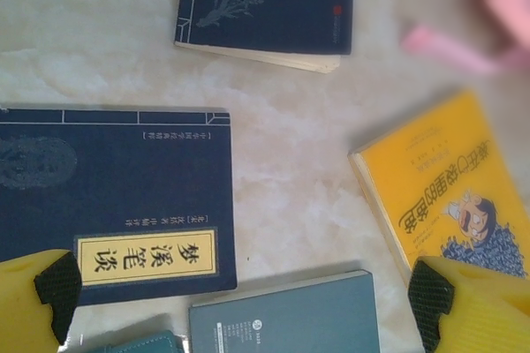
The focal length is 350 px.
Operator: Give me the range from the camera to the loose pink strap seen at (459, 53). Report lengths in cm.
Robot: I'd estimate 33.1 cm.
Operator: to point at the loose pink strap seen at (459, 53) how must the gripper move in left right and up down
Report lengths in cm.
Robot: Correction is 20.7 cm to the right and 0.5 cm up.
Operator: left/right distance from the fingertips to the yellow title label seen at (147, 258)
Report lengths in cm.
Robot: 6.6 cm to the left, more or less.
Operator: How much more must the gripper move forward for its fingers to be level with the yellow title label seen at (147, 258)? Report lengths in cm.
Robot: The yellow title label seen at (147, 258) is 11.0 cm ahead.
